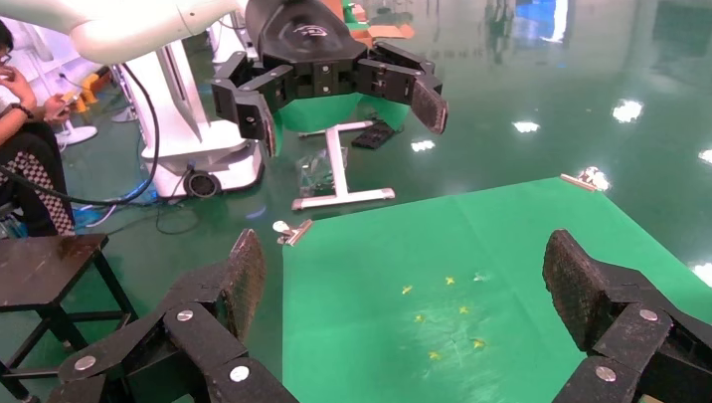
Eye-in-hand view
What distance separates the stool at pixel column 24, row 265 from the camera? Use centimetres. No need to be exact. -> 131 cm
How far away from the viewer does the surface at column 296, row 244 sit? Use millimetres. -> 759 mm
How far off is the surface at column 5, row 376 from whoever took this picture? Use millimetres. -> 1403 mm
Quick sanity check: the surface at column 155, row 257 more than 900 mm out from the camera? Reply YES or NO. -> YES
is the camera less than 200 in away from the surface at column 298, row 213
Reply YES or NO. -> YES
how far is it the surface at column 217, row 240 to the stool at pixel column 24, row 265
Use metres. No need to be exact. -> 0.79 m
